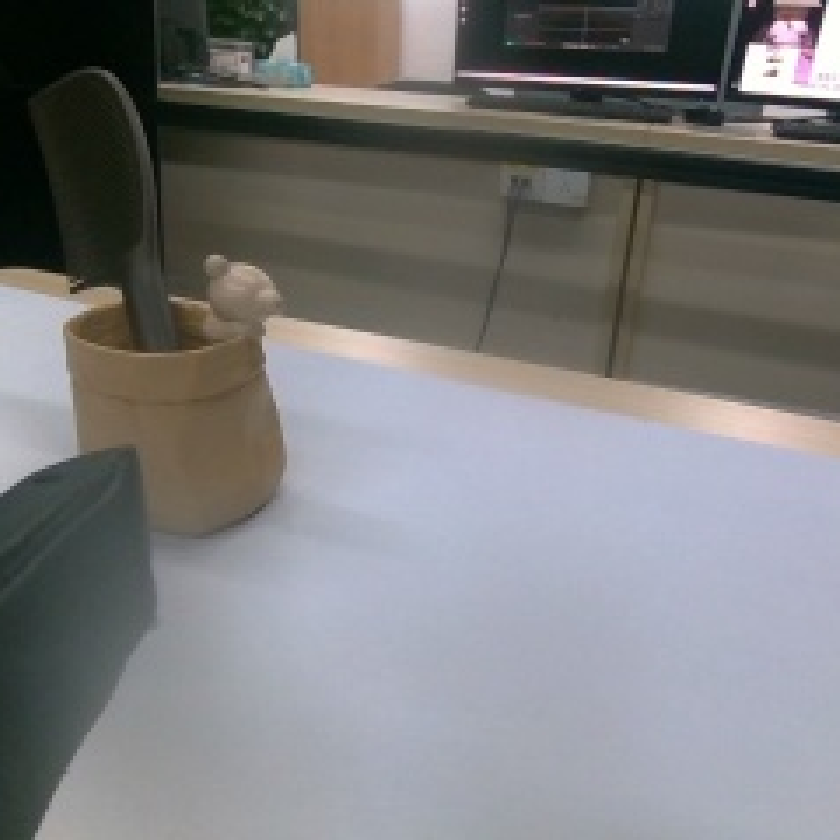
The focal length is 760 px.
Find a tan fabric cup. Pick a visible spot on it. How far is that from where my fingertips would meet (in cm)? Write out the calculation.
Where the fingertips would meet: at (510, 463), depth ≈ 11.2 cm
Tan fabric cup: at (180, 404), depth ≈ 28.5 cm
Forward = object depth - fingertip depth = 28.5 - 11.2 = 17.3 cm
Right of the fingertips ≈ -11.0 cm
Down from the fingertips ≈ -1.2 cm
Distance = sqrt(forward^2 + right^2 + down^2) = sqrt(17.3^2 + (-11.0)^2 + (-1.2)^2) = 20.5 cm
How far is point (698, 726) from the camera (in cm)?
23.5
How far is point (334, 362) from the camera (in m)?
0.480
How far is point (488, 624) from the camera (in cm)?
27.2
